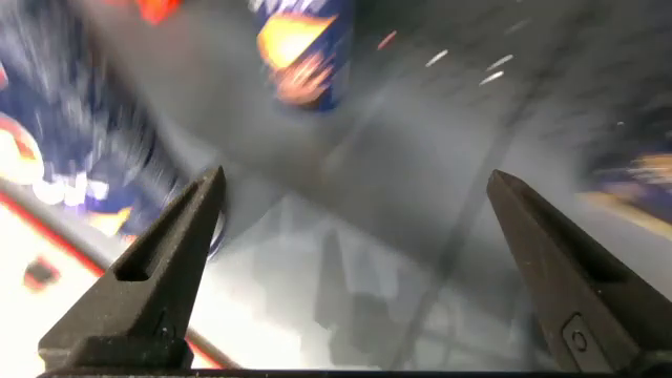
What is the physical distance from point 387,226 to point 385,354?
4.07 inches

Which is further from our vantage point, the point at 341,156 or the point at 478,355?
the point at 341,156

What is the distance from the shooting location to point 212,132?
35.4cm

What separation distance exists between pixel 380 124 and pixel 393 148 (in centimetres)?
3.3

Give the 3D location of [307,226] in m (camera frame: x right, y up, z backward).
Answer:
(-0.024, -0.034, -0.303)

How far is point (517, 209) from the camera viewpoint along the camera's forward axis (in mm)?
103

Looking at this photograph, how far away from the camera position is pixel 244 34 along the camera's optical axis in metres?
0.41

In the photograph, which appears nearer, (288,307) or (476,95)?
(288,307)

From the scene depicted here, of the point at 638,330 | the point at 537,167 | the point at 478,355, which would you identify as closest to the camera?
the point at 638,330

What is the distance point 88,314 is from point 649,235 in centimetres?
41.2

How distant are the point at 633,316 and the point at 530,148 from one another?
12.29 inches

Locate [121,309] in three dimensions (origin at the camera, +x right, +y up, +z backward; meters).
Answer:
(-0.041, -0.024, -0.067)

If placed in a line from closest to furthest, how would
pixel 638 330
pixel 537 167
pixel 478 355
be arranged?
pixel 638 330, pixel 478 355, pixel 537 167

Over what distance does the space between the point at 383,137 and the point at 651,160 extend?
0.22 metres

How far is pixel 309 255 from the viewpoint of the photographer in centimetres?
28.9

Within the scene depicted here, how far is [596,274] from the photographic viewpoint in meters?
0.08

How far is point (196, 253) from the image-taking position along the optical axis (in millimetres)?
96

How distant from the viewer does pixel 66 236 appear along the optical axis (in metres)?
0.30

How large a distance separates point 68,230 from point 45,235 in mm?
21

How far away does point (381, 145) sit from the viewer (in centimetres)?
35.1

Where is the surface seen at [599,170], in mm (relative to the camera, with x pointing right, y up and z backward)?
(242, 16, -312)

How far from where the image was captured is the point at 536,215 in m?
0.10
